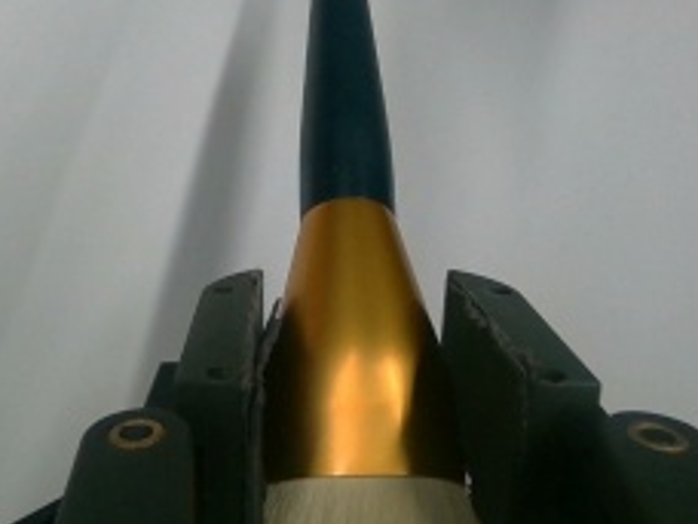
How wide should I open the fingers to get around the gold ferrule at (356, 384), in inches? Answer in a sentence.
The real-world width of the gold ferrule at (356, 384) is close to 0.8 inches.
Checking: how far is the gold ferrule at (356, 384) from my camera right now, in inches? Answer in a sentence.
The distance from the camera to the gold ferrule at (356, 384) is 3.2 inches.
